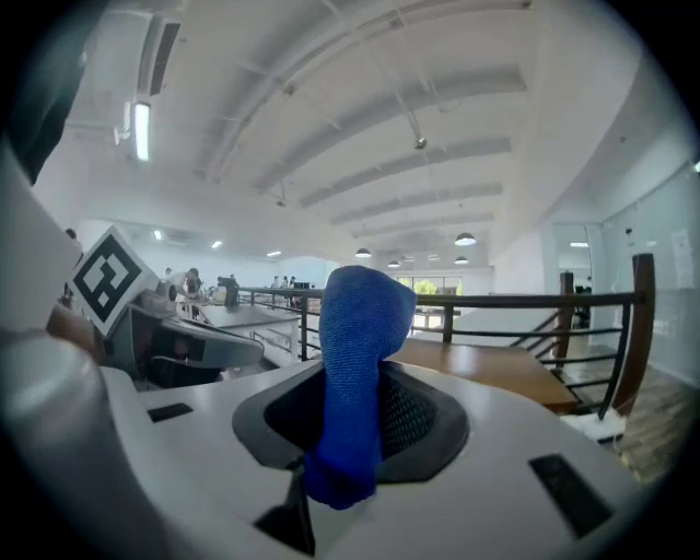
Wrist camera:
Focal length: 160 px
The blue cloth near column 357, row 383 closer than 0.1 feet to the lens? nope
How far does the spot at column 263, row 146 lie from the point of view of this shot? Measure in feet. 7.6 feet
If you measured straight from the blue cloth near column 357, row 383 to the spot at column 428, row 222 with a ruler, what would you get? Measure in feet. 18.1 feet
Which has the larger depth value, the spot at column 450, row 360 or the spot at column 336, row 330? the spot at column 450, row 360
What is the depth value of the spot at column 343, row 362? Measure in feet. 0.3 feet
What's the depth to the spot at column 439, row 170? Measure in feet. 9.4 feet
Is the spot at column 423, row 205 nearer the camera than the spot at column 428, row 222, or is it the reverse? the spot at column 423, row 205
Could you tell me how far apart the spot at column 336, row 330 and the spot at column 439, row 170 really are? Measure in feet. 13.2 feet
